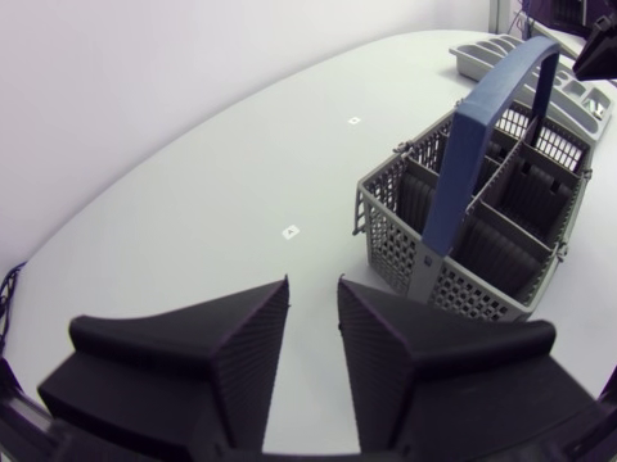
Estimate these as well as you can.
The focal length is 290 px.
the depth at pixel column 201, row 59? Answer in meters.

0.485

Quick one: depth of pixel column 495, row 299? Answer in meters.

0.141

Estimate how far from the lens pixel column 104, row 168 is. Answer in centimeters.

48.7

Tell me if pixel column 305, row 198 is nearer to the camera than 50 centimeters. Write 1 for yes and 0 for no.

1

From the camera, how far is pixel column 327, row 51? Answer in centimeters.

64.8

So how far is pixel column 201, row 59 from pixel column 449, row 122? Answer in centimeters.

49.2

